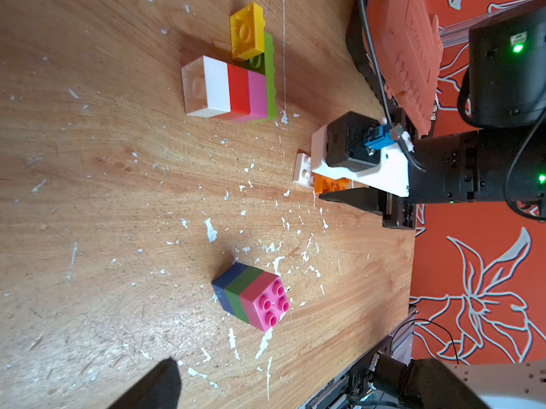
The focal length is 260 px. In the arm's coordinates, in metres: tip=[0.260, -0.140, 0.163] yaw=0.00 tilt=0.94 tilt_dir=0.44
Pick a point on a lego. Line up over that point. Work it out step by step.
Lego: at (246, 20)
Where the gripper would land: (138, 283)
Error right in the image ≈ 0.084 m
Error up in the image ≈ 0.191 m
Image right, in the arm's axes = (cos(yaw), sin(yaw)) = (cos(0.00), sin(0.00)) = (1.000, 0.000)
Image up, in the arm's axes = (-sin(yaw), cos(yaw)) = (0.000, 1.000)
Move = error right × image right + error up × image up = 0.084 × (1.000, 0.000) + 0.191 × (0.000, 1.000) = (0.084, 0.191) m
Goal = tip + move = (0.260, -0.140) + (0.084, 0.191) = (0.344, 0.051) m
Distance to move = √(0.084² + 0.191²) = 0.209 m
Lined up before moving (within 0.02 m)? 0.209 ≥ 0.02, so no
